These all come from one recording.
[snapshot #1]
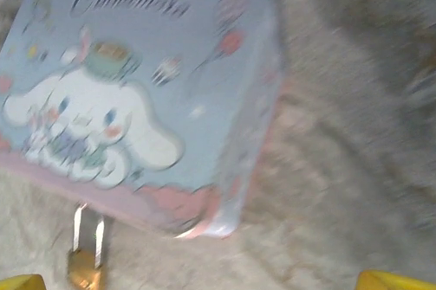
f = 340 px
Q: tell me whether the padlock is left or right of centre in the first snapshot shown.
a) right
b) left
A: b
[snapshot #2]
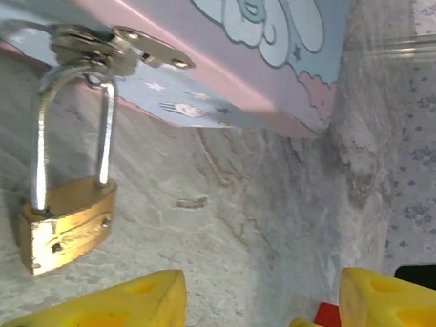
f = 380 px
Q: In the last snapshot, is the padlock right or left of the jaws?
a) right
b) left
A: b
